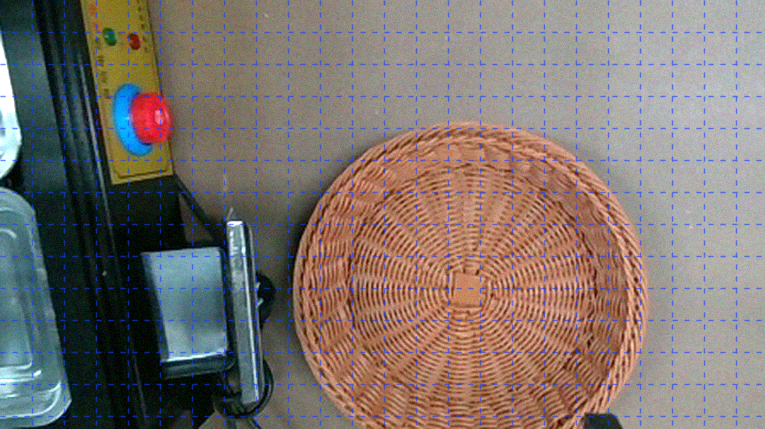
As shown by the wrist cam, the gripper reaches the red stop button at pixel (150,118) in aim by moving up.
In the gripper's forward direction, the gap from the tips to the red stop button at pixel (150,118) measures 38 centimetres.
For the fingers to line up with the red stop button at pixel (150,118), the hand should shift 22 centimetres to the left.
